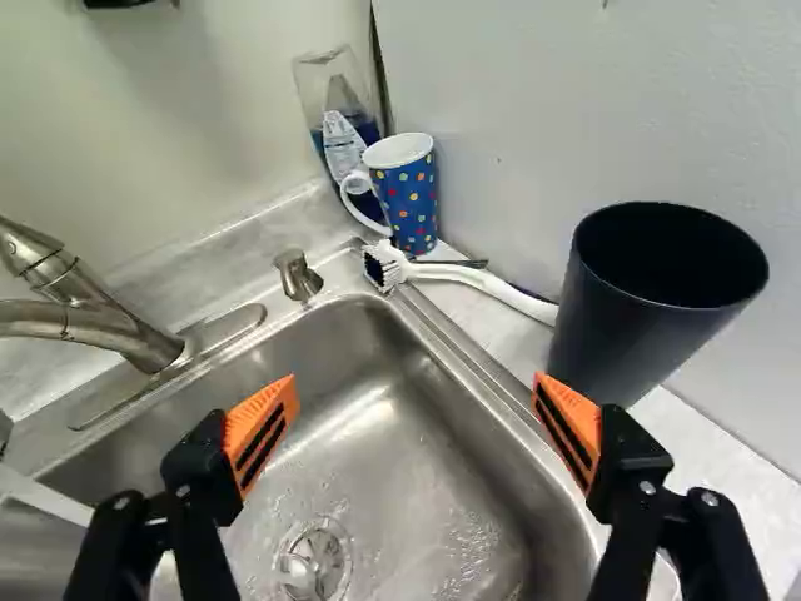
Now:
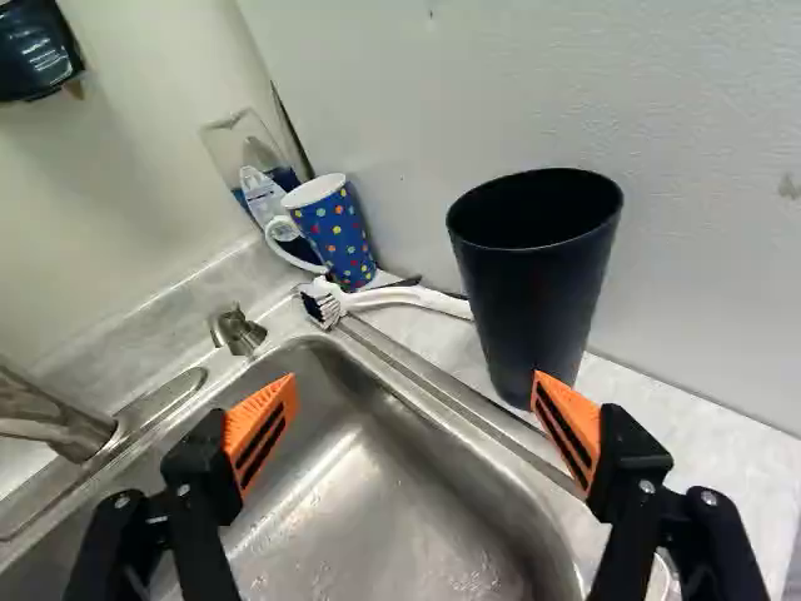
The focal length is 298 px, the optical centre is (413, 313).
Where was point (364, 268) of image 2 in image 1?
[428, 238]
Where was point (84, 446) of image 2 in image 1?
[155, 361]
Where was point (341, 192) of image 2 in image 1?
[426, 158]
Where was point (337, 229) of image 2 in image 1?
[414, 196]
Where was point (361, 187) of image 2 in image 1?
[443, 154]
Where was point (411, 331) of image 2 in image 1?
[469, 313]
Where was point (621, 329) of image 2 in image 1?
[689, 365]
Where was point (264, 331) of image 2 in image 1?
[321, 280]
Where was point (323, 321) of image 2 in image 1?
[383, 285]
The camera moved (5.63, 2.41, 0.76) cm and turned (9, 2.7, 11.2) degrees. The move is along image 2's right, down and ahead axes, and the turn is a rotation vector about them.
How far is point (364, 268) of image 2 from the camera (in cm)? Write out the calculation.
In image 1: (428, 238)
Lens distortion: small
Without the rotation = (428, 238) rotated by (-9, -2.7, -11.2) degrees = (404, 286)
Disparity in x = 404 − 364 = 40 px
Pixels from centre = 404 − 413 = -9 px
Depth = (focal length × move right − pixels from centre × move ahead) ÷ disparity = (298 × 5.63 − (-9) × 0.76) ÷ 40 = (1677.74 − (-6.84)) ÷ 40 = 1684.58 ÷ 40 = 42.1 cm
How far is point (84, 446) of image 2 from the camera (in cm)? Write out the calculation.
In image 1: (155, 361)
Lens distortion: too large to triangulate
Estimated depth ≈ 31.4 cm
